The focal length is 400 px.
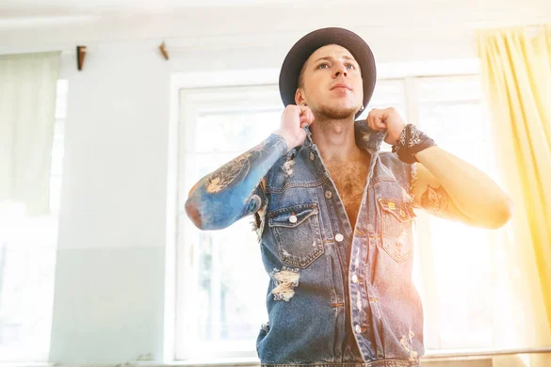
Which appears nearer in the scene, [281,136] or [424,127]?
[281,136]

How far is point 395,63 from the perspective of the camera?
2529 millimetres

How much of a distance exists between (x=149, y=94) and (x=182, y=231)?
892mm

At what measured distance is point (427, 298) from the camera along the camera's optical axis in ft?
7.57

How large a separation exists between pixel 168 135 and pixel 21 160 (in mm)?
901

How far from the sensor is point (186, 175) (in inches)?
103

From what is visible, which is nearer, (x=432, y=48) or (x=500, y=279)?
(x=500, y=279)

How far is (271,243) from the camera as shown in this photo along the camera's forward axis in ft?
3.94

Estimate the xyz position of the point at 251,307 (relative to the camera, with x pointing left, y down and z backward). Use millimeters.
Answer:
(144, 759, -2462)

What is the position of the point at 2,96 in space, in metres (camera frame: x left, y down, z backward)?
(1.73, -0.55, -2.54)

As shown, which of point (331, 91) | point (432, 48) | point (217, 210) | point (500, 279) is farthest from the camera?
point (432, 48)

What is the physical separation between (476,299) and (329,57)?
69.9 inches

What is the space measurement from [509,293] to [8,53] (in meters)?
3.34

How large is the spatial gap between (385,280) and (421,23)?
200 centimetres

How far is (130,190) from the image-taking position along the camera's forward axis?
241 cm

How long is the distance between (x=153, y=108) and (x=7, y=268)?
134 cm

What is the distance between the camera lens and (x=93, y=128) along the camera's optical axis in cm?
250

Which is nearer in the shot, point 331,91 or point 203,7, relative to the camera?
point 331,91

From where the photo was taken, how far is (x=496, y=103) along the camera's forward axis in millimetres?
2335

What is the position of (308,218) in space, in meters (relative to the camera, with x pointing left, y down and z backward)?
(-0.10, 0.11, -1.20)

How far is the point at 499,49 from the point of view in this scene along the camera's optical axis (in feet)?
7.87

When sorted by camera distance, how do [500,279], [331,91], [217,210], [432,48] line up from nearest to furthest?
[217,210] → [331,91] → [500,279] → [432,48]

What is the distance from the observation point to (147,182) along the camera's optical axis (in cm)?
241
